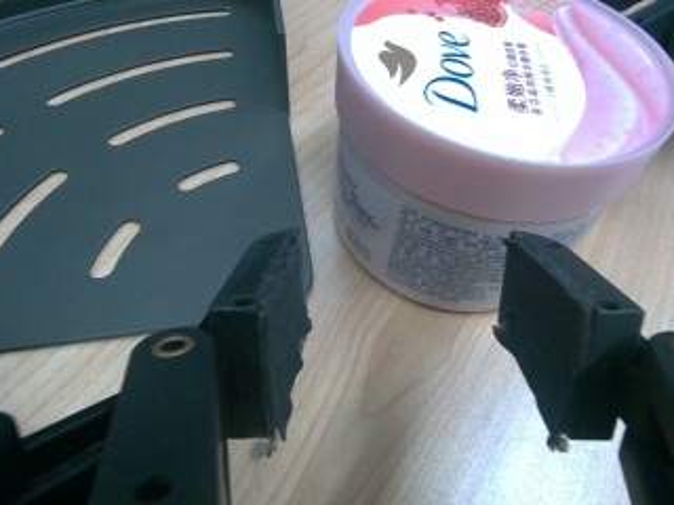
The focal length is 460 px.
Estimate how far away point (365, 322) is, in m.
0.15
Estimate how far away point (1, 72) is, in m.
0.21
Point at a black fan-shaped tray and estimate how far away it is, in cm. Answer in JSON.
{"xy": [60, 156], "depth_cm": 18.2}
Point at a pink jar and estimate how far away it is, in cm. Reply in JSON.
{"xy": [512, 106], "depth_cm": 11.3}
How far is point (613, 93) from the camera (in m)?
0.12
